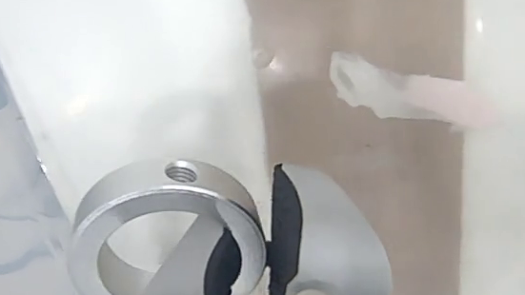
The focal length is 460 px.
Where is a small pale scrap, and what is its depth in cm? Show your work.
Location: (397, 98)
Edge pixels: (330, 77), (493, 117)
Size in the image = sqrt((493 - 330)^2 + (117 - 77)^2) = 168 px
Physical size: about 5.0 cm
Depth = focal length * physical size / size in the image = 460 * 5.0 / 168 = 13.7 cm
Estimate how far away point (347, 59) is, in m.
0.130
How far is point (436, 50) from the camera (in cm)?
12.7
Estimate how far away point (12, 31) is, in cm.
13.5
